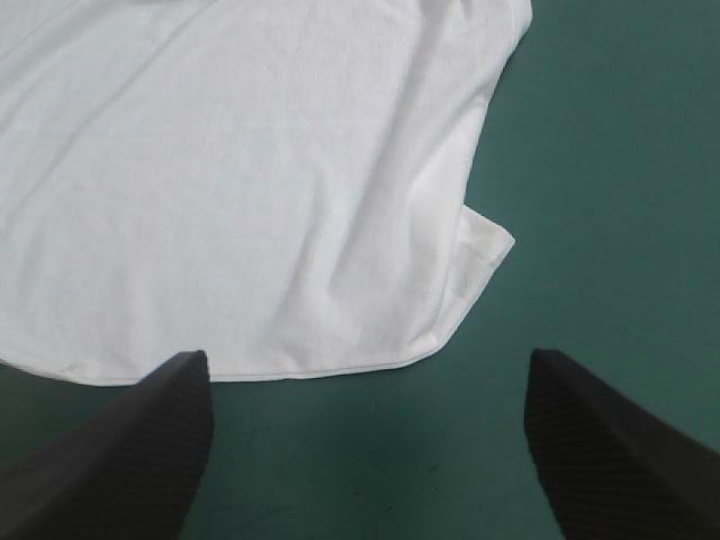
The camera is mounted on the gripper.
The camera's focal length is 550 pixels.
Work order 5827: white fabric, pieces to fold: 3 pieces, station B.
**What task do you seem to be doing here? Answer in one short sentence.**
I seem to be handling a piece of fabric, perhaps to fold it or spread it out.

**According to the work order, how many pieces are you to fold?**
3 pieces

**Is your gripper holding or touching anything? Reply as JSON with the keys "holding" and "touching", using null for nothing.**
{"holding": null, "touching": null}

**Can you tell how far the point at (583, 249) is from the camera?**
about 347mm

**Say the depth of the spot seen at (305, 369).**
about 329mm

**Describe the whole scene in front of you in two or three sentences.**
A piece of white fabric with soft creases lies on a plain dark green surface, with a corner sticking out from beneath its right side. Two dark gripper fingers reach in from the bottom left and bottom right, open and with nothing between them. The right side of the surface is bare.

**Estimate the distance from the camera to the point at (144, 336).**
about 336mm

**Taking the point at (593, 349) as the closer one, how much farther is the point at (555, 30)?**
about 62mm

